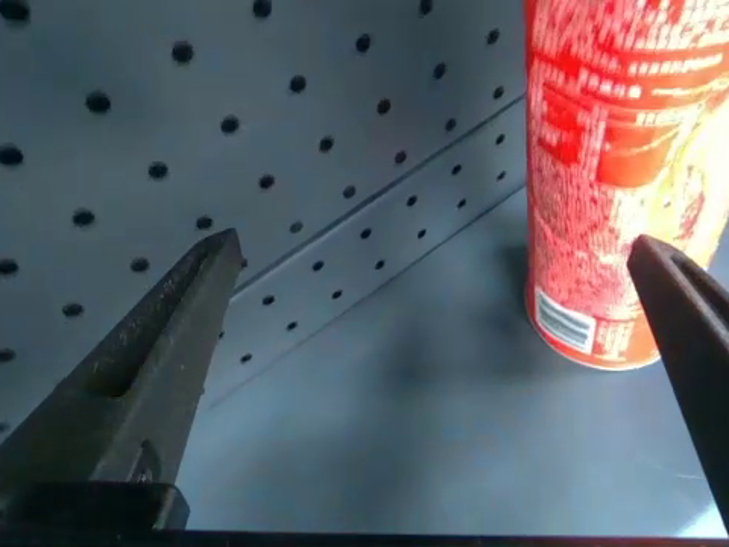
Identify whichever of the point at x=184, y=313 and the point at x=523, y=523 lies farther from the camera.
Ranking the point at x=184, y=313 and the point at x=523, y=523 by depth, the farther comes out as the point at x=523, y=523.
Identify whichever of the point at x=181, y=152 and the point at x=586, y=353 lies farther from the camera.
Ranking the point at x=181, y=152 and the point at x=586, y=353 by depth, the farther comes out as the point at x=586, y=353.
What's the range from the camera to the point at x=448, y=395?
Relative to the camera, the point at x=448, y=395 sits at a depth of 20.3 cm.
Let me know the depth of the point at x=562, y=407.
The point at x=562, y=407 lies at roughly 19.0 cm from the camera.
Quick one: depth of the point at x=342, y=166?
Along the camera's viewing axis, the point at x=342, y=166 is 18.2 cm out.
